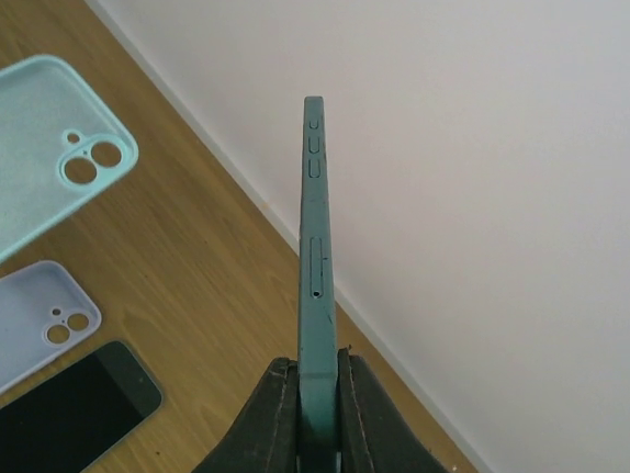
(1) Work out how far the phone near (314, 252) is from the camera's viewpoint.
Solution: 10.4 cm
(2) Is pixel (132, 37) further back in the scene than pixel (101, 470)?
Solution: Yep
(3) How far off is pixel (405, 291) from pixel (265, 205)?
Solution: 21.6 cm
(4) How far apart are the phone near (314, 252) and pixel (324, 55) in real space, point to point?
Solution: 40.9 cm
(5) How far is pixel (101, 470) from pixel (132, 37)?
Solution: 53.3 cm
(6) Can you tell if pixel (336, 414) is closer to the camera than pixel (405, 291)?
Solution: Yep
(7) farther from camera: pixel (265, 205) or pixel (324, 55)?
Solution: Pixel (265, 205)
